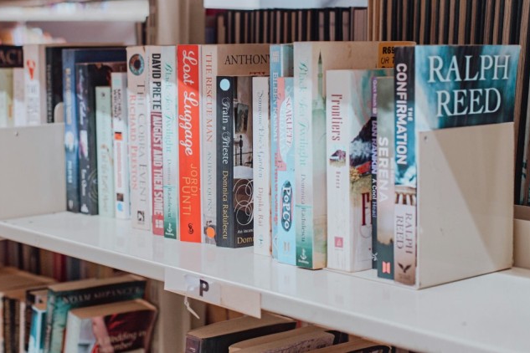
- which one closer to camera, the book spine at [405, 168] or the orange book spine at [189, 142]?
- The book spine.
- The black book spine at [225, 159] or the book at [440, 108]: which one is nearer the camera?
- The book.
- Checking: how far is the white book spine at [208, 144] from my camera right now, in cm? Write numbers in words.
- One hundred forty-one centimetres.
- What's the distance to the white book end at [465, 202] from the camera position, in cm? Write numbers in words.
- One hundred twenty-three centimetres.
